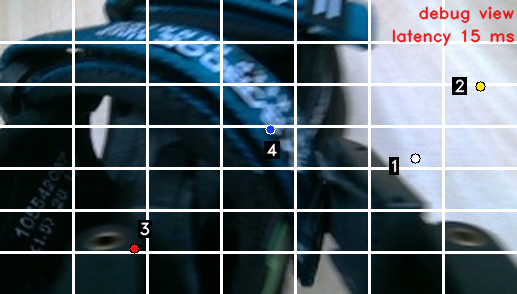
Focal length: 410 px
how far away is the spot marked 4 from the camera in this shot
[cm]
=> 7.4
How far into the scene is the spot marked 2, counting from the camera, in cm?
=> 16.1
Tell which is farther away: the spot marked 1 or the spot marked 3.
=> spot marked 1
